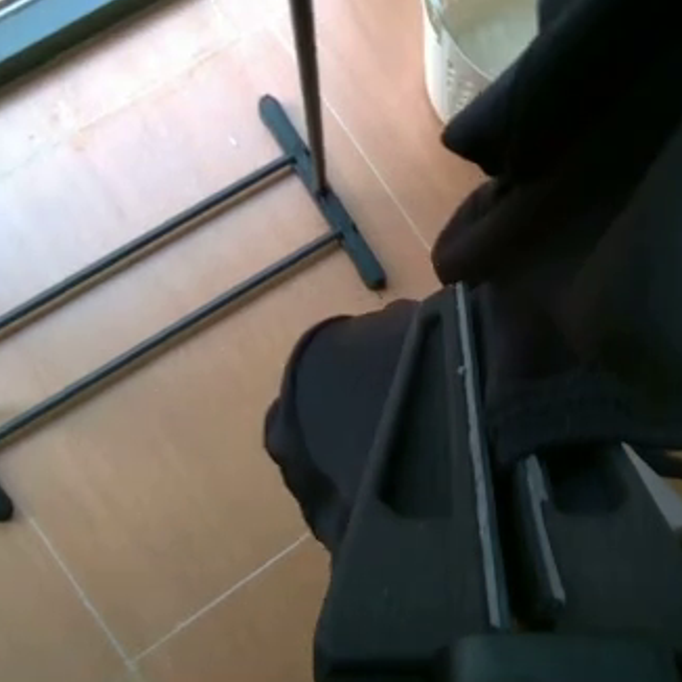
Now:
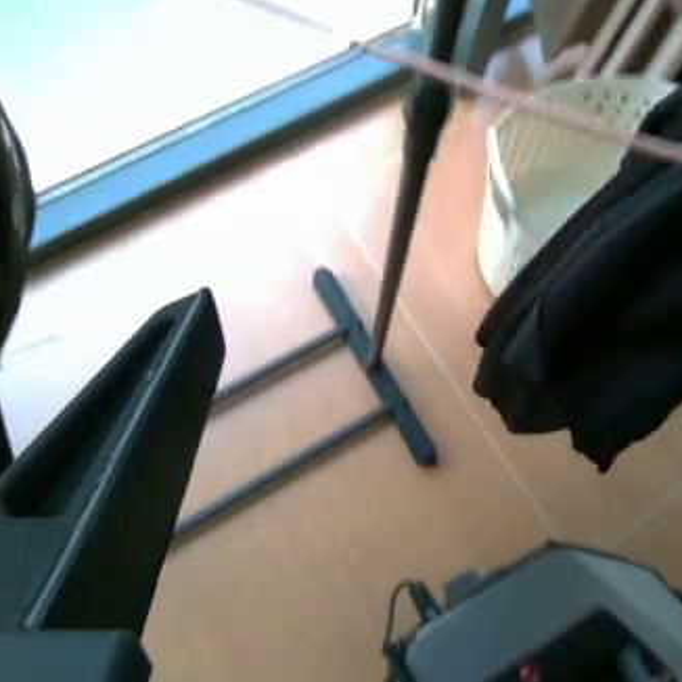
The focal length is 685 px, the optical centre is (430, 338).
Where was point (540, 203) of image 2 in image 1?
[488, 27]
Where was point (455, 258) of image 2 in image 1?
[403, 84]
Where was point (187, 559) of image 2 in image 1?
[148, 380]
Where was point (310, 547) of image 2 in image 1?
[268, 365]
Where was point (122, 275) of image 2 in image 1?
[64, 105]
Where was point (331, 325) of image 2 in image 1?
[279, 153]
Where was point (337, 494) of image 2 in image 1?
[292, 316]
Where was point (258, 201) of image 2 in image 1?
[197, 26]
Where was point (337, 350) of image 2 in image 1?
[286, 178]
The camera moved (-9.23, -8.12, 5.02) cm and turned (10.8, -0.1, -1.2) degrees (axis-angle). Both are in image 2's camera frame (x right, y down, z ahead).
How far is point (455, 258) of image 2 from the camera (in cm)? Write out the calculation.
In image 1: (403, 84)
Lens distortion: small
Without the rotation = (403, 84) rotated by (-10.8, 0.1, 1.2) degrees = (409, 222)
Shift in x = 409 − 455 = -46 px
Pixels from centre = 409 − 430 = -21 px
Depth = (focal length × move right − pixels from centre × move ahead) / shift = (685 × (-9.23) − (-21) × 5.02) / (-46) = (-6322.55 − (-105.42)) / (-46) = -6217.13 / (-46) = 135.2 cm
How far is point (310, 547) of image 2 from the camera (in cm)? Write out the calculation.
In image 1: (268, 365)
Lens distortion: small
Without the rotation = (268, 365) rotated by (-10.8, 0.1, 1.2) degrees = (263, 493)
Shift in y = 493 − 547 = -54 px
Pixels from centre = 493 − 338 = 155 px
Depth = (focal length × move down − pixels from centre × move ahead) / shift = (685 × (-8.12) − 155 × 5.02) / (-54) = (-5562.2 − 778.1) / (-54) = -6340.3 / (-54) = 117.4 cm
